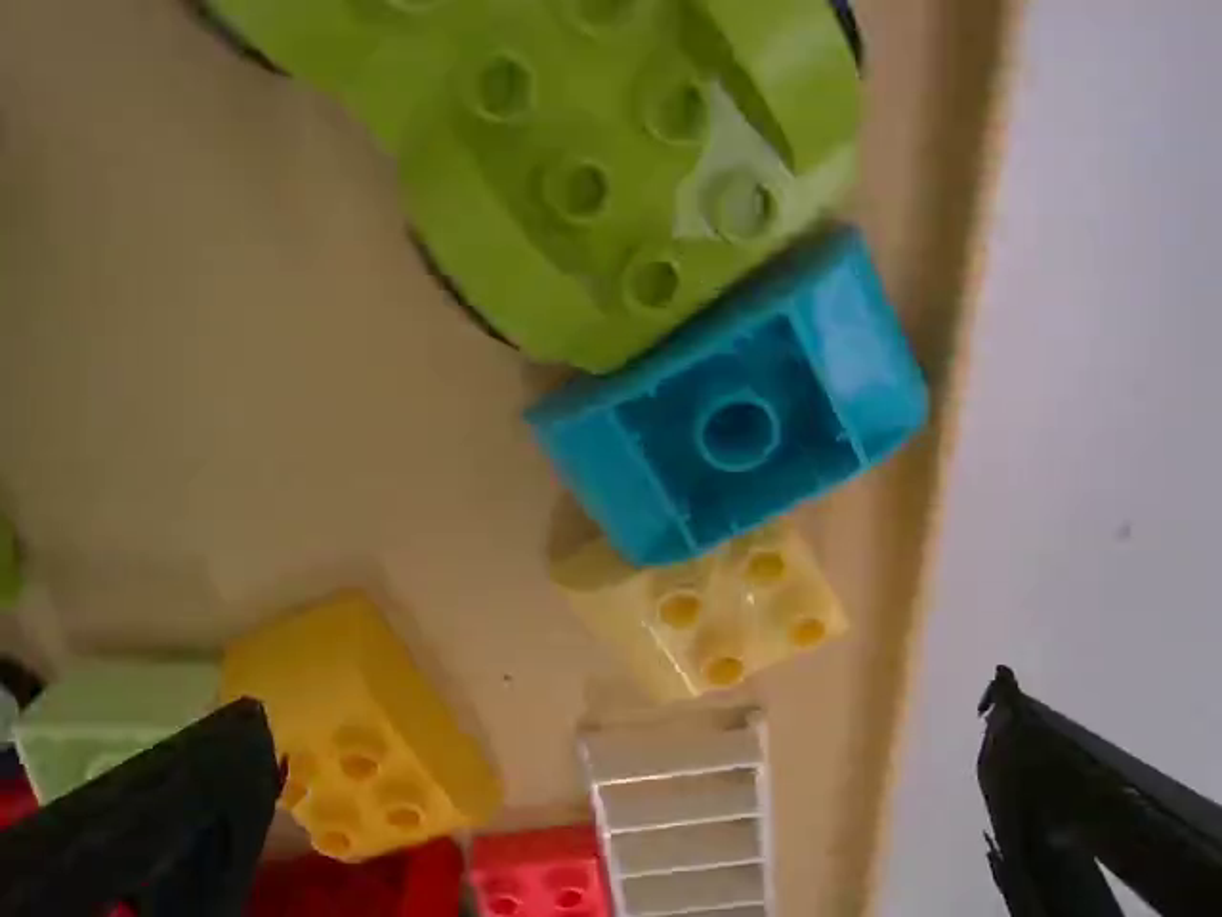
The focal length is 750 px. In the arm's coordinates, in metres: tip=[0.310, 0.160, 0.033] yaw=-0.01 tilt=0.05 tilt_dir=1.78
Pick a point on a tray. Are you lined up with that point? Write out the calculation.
Tray: at (251, 423)
Spot straight below the gripper: (632, 576)
Gap right in the image ≈ -0.069 m
Gap up in the image ≈ 0.023 m
Image right, in the arm's axes = (cos(yaw), sin(yaw)) = (cos(-0.01), sin(-0.01)) = (1.000, -0.010)
Image up, in the arm's axes = (-sin(yaw), cos(yaw)) = (0.010, 1.000)
Move = gap right · image right + gap up · image up = -0.069 · (1.000, -0.010) + 0.023 · (0.010, 1.000) = (-0.069, 0.024) m
Goal = tip + move = (0.310, 0.160) + (-0.069, 0.024) = (0.241, 0.184) m
Distance to move = √((-0.069)² + 0.024²) = 0.073 m
Lined up (within 0.02 m)? 0.073 ≥ 0.02, so no
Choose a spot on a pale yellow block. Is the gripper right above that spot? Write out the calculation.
Pale yellow block: at (724, 616)
Spot straight below the gripper: (632, 576)
Gap right in the image ≈ 0.016 m
Gap up in the image ≈ -0.009 m
Image right, in the arm's axes = (cos(yaw), sin(yaw)) = (cos(-0.01), sin(-0.01)) = (1.000, -0.010)
Image up, in the arm's axes = (-sin(yaw), cos(yaw)) = (0.010, 1.000)
Move = gap right · image right + gap up · image up = 0.016 · (1.000, -0.010) + (-0.009) · (0.010, 1.000) = (0.016, -0.009) m
Goal = tip + move = (0.310, 0.160) + (0.016, -0.009) = (0.326, 0.151) m
Distance to move = √(0.016² + (-0.009)²) = 0.018 m
Lined up (within 0.02 m)? 0.018 < 0.02, so yes
